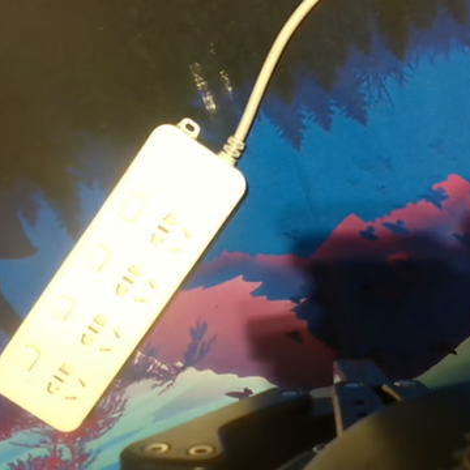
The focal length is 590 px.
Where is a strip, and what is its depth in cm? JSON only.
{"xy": [118, 277], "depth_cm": 41.0}
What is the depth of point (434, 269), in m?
0.428
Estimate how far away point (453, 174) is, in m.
0.419
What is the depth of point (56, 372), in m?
0.422
